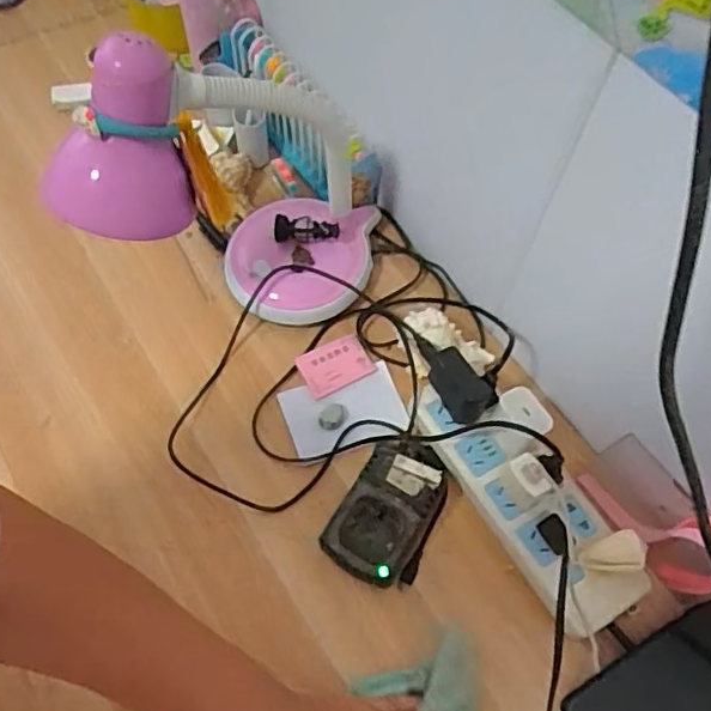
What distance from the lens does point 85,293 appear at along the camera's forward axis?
0.669m

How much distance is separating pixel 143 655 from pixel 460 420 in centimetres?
30.1

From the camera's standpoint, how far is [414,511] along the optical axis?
532 mm

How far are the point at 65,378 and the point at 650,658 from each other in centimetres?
54.4

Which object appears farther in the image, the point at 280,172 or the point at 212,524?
the point at 280,172

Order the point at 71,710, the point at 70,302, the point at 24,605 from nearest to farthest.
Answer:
the point at 24,605, the point at 71,710, the point at 70,302

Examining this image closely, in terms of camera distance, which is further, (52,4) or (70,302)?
(52,4)

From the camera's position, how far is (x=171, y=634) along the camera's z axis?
0.388 m

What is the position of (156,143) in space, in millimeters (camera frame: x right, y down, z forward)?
(-141, -150, 474)

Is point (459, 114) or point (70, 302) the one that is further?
point (459, 114)

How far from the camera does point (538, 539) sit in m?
0.534

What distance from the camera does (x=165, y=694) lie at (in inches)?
15.31

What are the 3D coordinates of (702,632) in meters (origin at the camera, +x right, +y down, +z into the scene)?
(0.265, 0.212, 0.521)

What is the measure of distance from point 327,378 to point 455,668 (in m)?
0.264

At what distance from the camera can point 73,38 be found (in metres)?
0.831

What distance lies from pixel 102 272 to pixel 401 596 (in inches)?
17.01

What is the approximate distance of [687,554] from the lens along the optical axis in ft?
1.752

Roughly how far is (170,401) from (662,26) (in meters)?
0.458

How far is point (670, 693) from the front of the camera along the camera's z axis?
497mm

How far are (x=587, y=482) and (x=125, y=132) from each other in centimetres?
46.5

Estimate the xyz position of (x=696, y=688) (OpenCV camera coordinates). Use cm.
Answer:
(25.1, 24.6, 50.2)

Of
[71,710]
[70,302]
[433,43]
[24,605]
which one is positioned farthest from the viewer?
[433,43]

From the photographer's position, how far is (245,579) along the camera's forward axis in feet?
1.803
